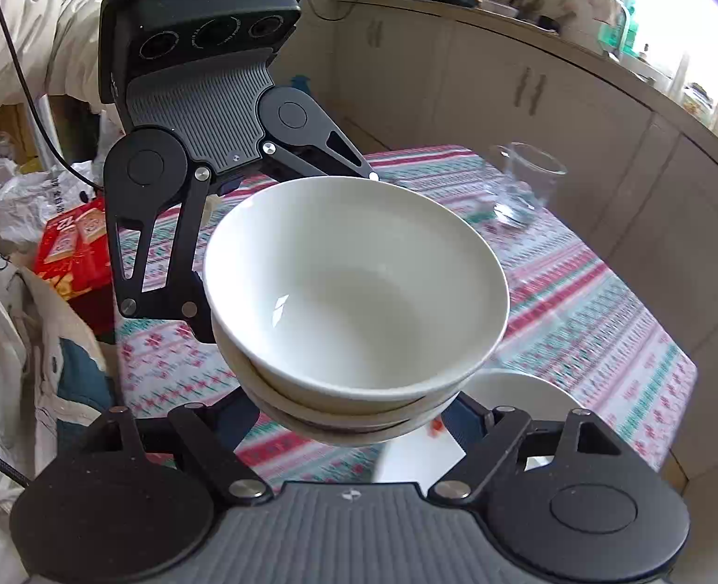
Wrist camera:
Is it point (x=588, y=332) or point (x=484, y=308) that's farther from the camera?
a: point (x=484, y=308)
b: point (x=588, y=332)
b: point (x=588, y=332)

What's the straight distance from point (x=428, y=251) over to point (x=314, y=242)?
a: 6.9 cm
b: 4.9 cm
b: 4.9 cm

Farther one, point (x=615, y=193) or point (x=428, y=251)?
a: point (x=615, y=193)
b: point (x=428, y=251)
a: point (x=615, y=193)

Is the distance from the camera to point (x=521, y=312) smaller than the distance from the camera to point (x=328, y=347)?
a: Yes
b: No
b: No

For this image, determine the depth of point (x=314, y=242).
a: 14.7 cm
b: 8.1 cm
a: 14.7 cm

From point (x=328, y=347), how far is point (x=521, y=312)?
a: 55.8 cm
b: 26.6 cm
b: 26.6 cm

